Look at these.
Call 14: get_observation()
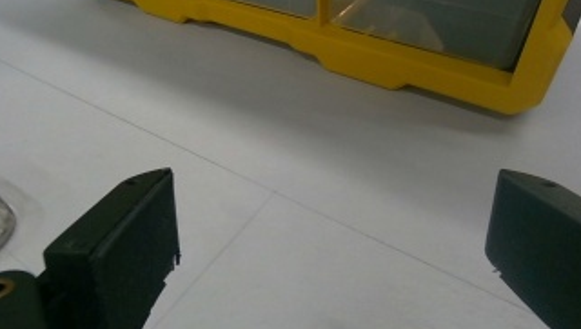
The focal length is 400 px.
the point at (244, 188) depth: 8 in
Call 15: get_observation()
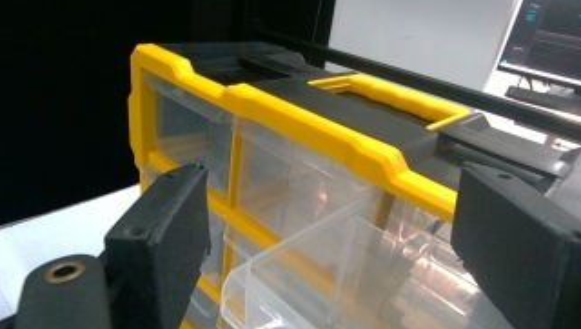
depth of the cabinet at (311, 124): 9 in
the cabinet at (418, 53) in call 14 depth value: 9 in
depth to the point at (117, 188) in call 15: 59 in
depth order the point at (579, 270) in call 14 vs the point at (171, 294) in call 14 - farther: the point at (171, 294) in call 14
